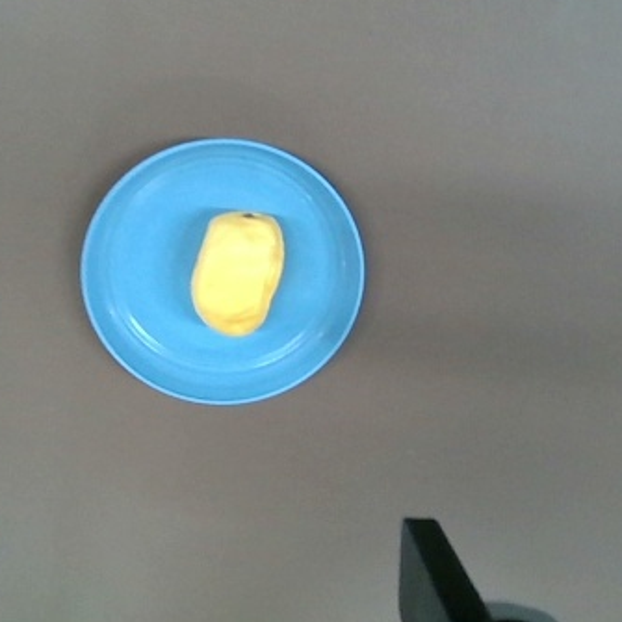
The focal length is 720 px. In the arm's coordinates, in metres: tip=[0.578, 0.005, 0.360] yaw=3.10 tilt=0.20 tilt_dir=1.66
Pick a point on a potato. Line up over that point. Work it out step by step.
Potato: at (242, 255)
Going straight down, the gripper lands at: (209, 199)
Offset right in the picture ≈ 0.022 m
Offset up in the picture ≈ -0.029 m
Picture right, in the arm's axes = (cos(yaw), sin(yaw)) = (cos(3.10), sin(3.10)) = (-0.999, 0.042)
Picture up, in the arm's axes = (-sin(yaw), cos(yaw)) = (-0.042, -0.999)
Move = offset right × picture right + offset up × picture up = 0.022 × (-0.999, 0.042) + (-0.029) × (-0.042, -0.999) = (-0.021, 0.030) m
Goal = tip + move = (0.578, 0.005) + (-0.021, 0.030) = (0.557, 0.035) m
Distance to move = √((-0.021)² + 0.030²) = 0.037 m
Already lined up (within 0.02 m)? 0.037 ≥ 0.02, so no
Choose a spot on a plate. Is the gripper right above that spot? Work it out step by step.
Plate: at (147, 231)
Going straight down, the gripper lands at: (209, 199)
Offset right in the picture ≈ -0.043 m
Offset up in the picture ≈ -0.022 m
Picture right, in the arm's axes = (cos(yaw), sin(yaw)) = (cos(3.10), sin(3.10)) = (-0.999, 0.042)
Picture up, in the arm's axes = (-sin(yaw), cos(yaw)) = (-0.042, -0.999)
Move = offset right × picture right + offset up × picture up = -0.043 × (-0.999, 0.042) + (-0.022) × (-0.042, -0.999) = (0.044, 0.020) m
Goal = tip + move = (0.578, 0.005) + (0.044, 0.020) = (0.622, 0.025) m
Distance to move = √(0.044² + 0.020²) = 0.048 m
Lined up (within 0.02 m)? 0.048 ≥ 0.02, so no
